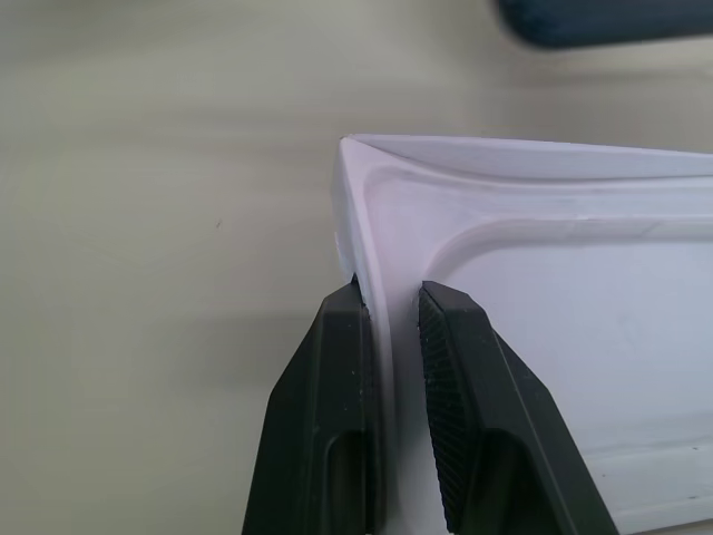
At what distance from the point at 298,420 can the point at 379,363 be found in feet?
0.074

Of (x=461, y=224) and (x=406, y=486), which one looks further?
(x=461, y=224)

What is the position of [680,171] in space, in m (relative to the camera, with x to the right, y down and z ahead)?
(0.094, -0.028, 0.125)

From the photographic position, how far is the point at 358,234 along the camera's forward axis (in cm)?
9.2

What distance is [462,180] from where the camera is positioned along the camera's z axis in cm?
11.4

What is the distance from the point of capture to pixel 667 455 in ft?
0.327

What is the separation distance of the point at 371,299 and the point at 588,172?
7.7 cm

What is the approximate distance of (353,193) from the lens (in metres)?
0.098

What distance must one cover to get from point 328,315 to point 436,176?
57mm

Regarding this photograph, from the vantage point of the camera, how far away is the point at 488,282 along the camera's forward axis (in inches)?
4.45

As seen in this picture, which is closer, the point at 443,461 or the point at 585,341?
the point at 443,461

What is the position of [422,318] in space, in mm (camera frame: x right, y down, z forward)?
(13, 9, 80)

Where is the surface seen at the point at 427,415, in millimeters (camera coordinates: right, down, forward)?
(13, 25, 75)

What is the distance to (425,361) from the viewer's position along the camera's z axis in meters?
0.077

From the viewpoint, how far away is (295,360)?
69mm

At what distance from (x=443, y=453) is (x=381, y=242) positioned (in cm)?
4.6

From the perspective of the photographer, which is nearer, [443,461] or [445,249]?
[443,461]

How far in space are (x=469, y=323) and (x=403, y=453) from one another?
1.14 inches

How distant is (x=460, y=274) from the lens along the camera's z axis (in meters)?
0.112

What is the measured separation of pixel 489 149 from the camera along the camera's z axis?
11.0 cm

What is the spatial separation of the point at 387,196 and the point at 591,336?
0.208 ft
